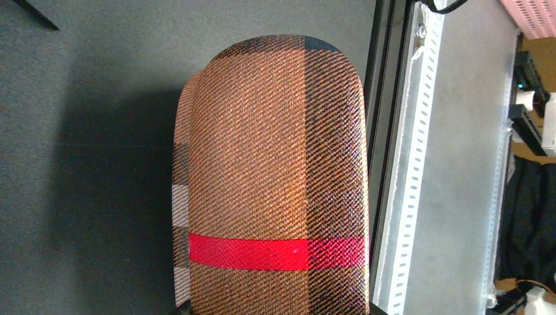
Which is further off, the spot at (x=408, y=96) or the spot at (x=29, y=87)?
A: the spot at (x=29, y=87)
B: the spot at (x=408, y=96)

B

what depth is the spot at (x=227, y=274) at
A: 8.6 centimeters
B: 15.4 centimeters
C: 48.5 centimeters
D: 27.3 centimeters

A

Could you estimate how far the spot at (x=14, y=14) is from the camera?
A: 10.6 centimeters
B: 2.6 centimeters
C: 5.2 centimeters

A

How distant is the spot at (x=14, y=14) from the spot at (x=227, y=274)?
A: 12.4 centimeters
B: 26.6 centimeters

A

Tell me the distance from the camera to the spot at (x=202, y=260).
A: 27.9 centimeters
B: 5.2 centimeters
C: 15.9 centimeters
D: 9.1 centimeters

D

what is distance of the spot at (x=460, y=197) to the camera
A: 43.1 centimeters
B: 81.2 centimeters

A

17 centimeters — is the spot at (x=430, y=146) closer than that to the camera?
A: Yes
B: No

B

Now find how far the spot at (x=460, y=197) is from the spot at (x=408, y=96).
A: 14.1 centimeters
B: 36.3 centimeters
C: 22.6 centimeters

C

